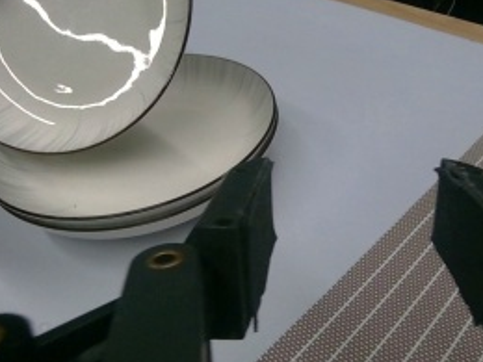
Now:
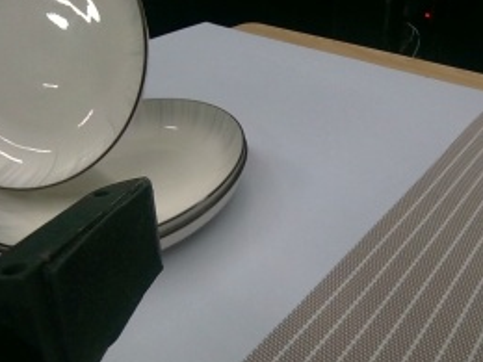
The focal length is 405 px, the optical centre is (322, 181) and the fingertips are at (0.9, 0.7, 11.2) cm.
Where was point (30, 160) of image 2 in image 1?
[55, 122]
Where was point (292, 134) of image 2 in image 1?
[324, 97]
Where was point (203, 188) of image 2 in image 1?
[230, 155]
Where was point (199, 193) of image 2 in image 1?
[230, 160]
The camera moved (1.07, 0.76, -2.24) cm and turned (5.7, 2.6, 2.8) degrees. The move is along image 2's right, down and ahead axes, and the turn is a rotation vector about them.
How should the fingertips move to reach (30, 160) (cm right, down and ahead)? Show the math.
Same point in image 1: (55, 122)
Lens distortion: too large to triangulate
Estimated depth ~ 27.1 cm
Right of the camera ~ -19.7 cm
Down from the camera ~ -1.4 cm
Offset = (right, down, depth) - fingertips = (-19.7, -1.4, 27.1) - (0.9, 0.7, 11.2) = (-20.6, -2.1, 15.9) cm
Would the fingertips close on that exact spot? no
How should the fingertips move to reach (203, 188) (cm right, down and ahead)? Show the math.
Same point in image 1: (230, 155)
Lens distortion: small
With the camera's turn undone = (230, 155) rotated by (-5.7, -2.6, -2.8) degrees = (210, 200)
Disparity in y = 200 - 188 = 12 px
Pixels from centre = 200 - 181 = 19 px
Depth = (focal length * move down - pixels from centre * move ahead) / disparity = (405 * 0.76 - 19 * (-2.24)) / 12 = (307.8 - (-42.56)) / 12 = 350.36 / 12 = 29.2 cm
Right of the camera = (x - centre x) * depth / focal length = (203 - 322) * 29.2 / 405 = -8.6 cm
Down from the camera = (y - centre y) * depth / focal length = (188 - 181) * 29.2 / 405 = 0.5 cm
Offset = (right, down, depth) - fingertips = (-8.6, 0.5, 29.2) - (0.9, 0.7, 11.2) = (-9.5, -0.2, 18.0) cm
Would the fingertips close on that exact spot? no
